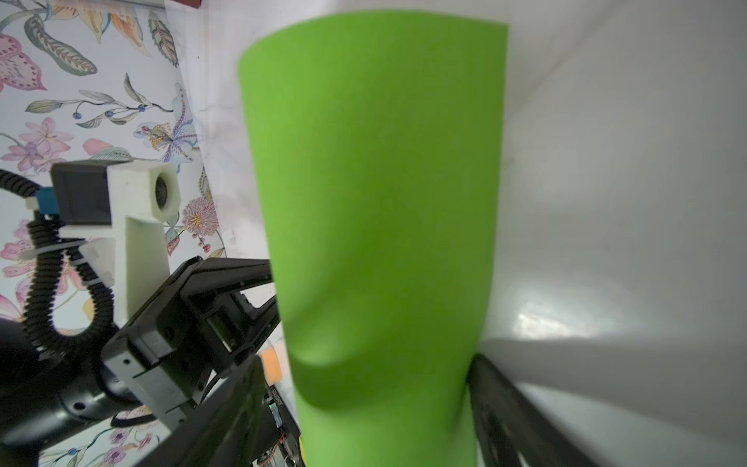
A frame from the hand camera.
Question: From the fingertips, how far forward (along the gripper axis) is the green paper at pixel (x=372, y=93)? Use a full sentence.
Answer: The along-axis distance from the fingertips to the green paper at pixel (x=372, y=93) works out to 0.5 centimeters.

